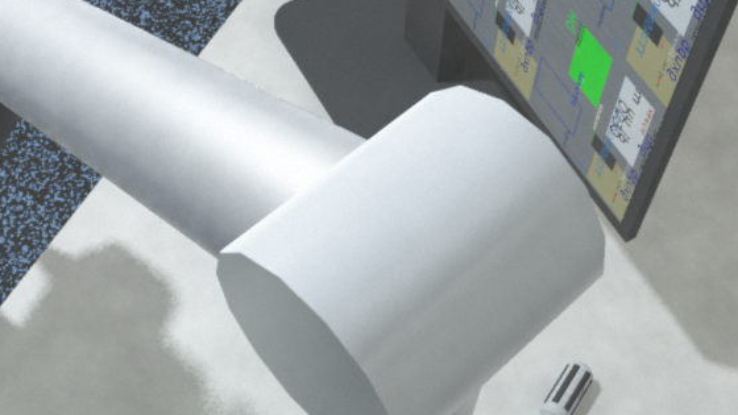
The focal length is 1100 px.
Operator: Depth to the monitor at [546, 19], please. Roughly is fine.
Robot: 674 millimetres
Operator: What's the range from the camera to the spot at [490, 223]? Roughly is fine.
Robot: 237 millimetres
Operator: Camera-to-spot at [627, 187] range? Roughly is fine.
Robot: 665 millimetres
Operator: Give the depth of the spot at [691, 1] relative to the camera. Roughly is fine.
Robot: 538 millimetres
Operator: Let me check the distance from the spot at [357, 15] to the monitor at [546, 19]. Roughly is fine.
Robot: 293 millimetres
